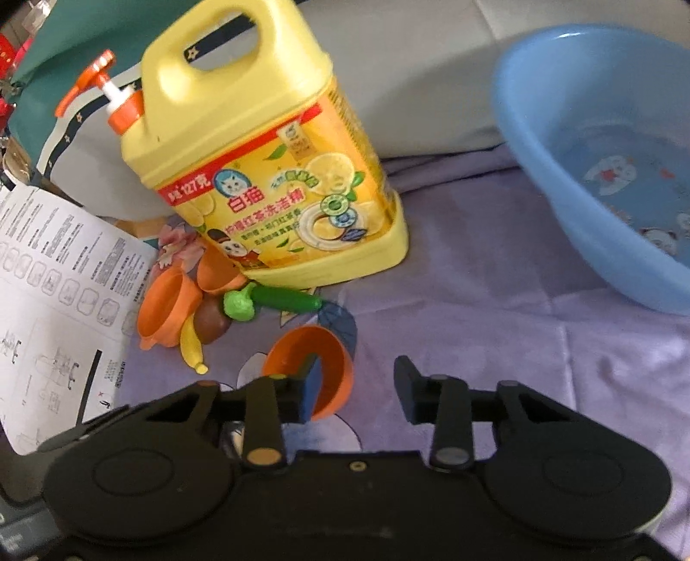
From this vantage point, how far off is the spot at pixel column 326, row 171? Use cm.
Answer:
17.3 cm
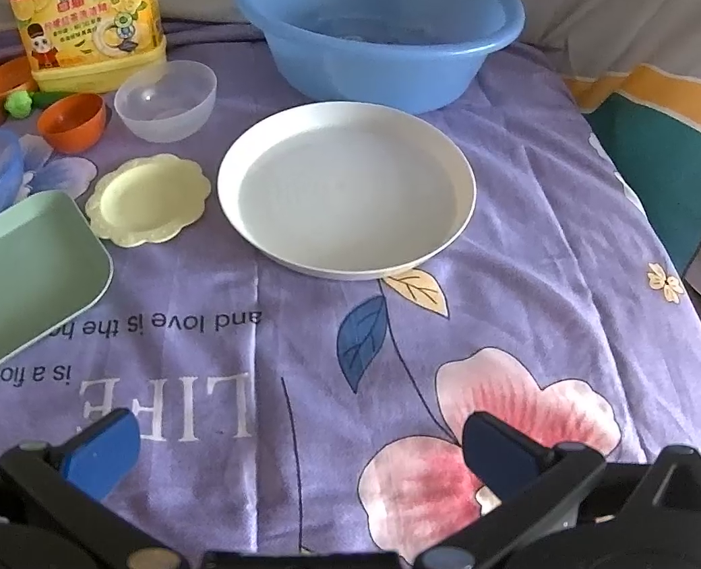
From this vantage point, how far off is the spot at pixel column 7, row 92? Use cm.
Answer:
42.4 cm
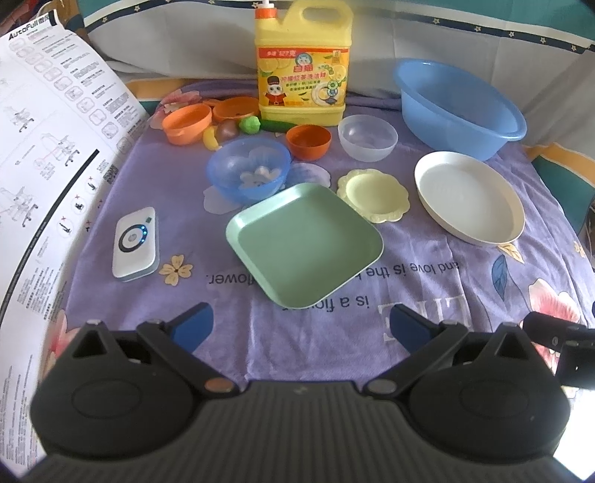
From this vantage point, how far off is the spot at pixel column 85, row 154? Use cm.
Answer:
37.0 cm
